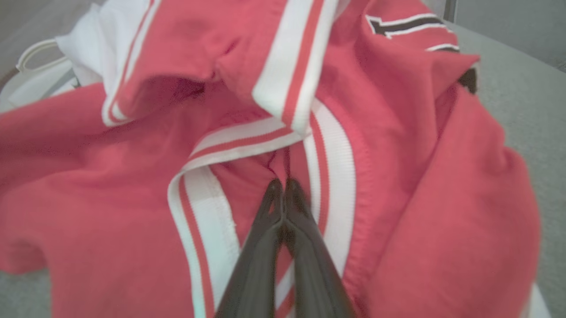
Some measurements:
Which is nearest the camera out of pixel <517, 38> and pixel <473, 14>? pixel <517, 38>
